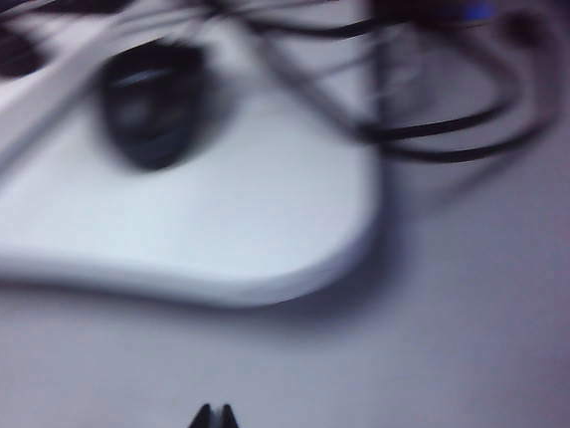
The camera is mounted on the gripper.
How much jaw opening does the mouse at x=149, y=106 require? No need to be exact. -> approx. 58 millimetres
